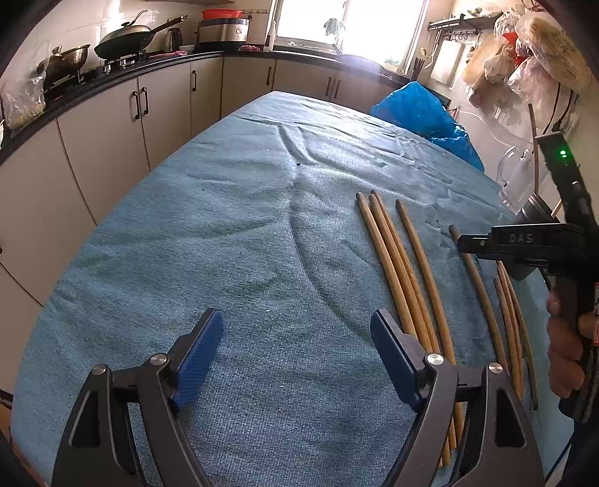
- pixel [231, 193] depth: 7.4 in.
- Distance (pixel [291, 102], pixel [231, 193]): 13.1 in.
- camera range gap pixel [198, 127] over pixel [262, 313]: 41.1 in.
- range pixel [358, 371] to pixel [262, 313]: 2.6 in.
- far object pixel [191, 109] vs pixel [358, 371]: Pixel [191, 109].
- pixel [291, 102] depth: 15.7 in.
- point-to-point distance pixel [198, 127]–pixel [323, 323]: 57.2 in.
- pixel [323, 323] z-depth: 5.2 in.
